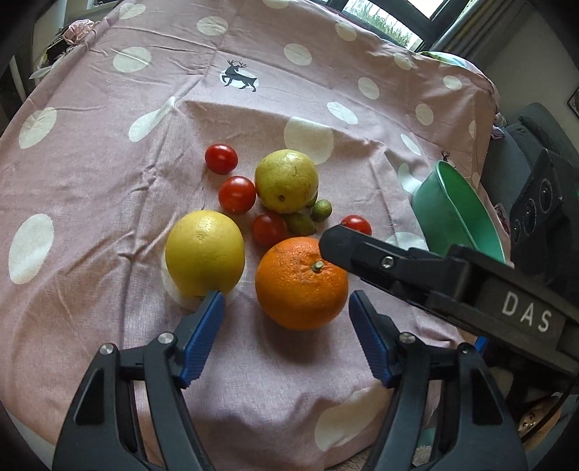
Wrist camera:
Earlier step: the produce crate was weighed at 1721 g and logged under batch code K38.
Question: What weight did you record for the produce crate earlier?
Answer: 1721 g

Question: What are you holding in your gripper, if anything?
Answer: You don't appear to be holding anything; your two black fingers are open.

Question: How much distance separates the camera from the surface at (222, 400)?
Answer: 3.6 inches

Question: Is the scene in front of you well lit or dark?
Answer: Well lit

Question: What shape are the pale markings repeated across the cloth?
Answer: Round dots

